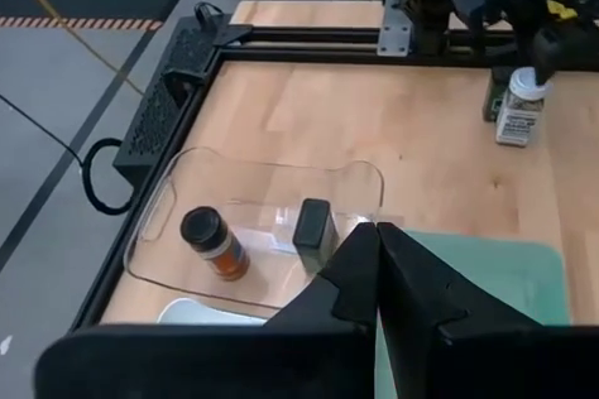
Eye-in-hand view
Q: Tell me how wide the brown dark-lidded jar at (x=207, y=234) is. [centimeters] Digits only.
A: 4
